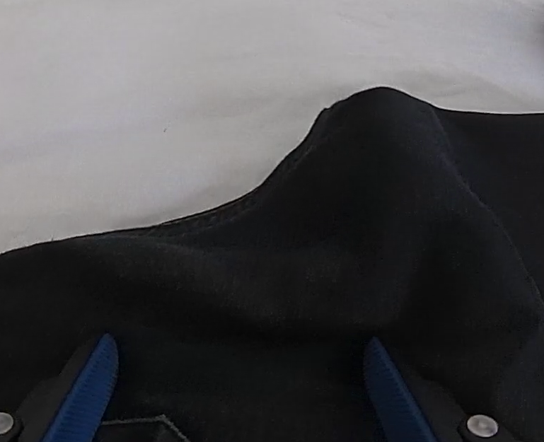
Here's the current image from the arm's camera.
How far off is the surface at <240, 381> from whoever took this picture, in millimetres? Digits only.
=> 107
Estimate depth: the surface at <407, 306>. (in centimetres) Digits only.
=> 11.5
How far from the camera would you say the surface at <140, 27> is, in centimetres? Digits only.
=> 20.1
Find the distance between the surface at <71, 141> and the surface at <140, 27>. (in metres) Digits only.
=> 0.082
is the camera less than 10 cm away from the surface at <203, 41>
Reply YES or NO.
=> NO
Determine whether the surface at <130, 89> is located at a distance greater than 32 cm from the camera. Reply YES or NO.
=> NO
